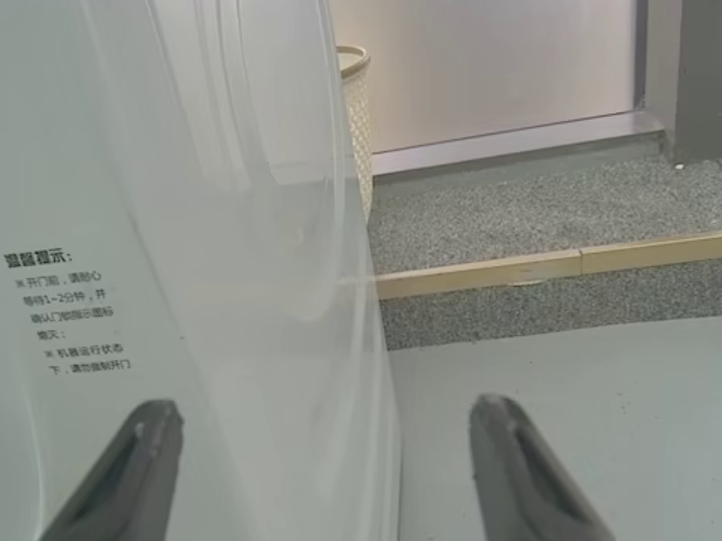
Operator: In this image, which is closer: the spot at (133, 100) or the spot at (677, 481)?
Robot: Out of the spot at (133, 100) and the spot at (677, 481), closest to the camera is the spot at (133, 100).
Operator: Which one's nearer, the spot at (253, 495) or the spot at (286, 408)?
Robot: Looking at the spot at (253, 495) and the spot at (286, 408), the camera sits closer to the spot at (253, 495).
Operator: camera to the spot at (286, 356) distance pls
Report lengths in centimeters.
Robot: The depth of the spot at (286, 356) is 36.3cm.
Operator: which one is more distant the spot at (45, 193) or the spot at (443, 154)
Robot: As for the spot at (45, 193) and the spot at (443, 154), the farther away is the spot at (443, 154).
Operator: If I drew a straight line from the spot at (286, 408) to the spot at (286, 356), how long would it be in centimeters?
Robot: Measured in 3D, the distance from the spot at (286, 408) to the spot at (286, 356) is 2.6cm.
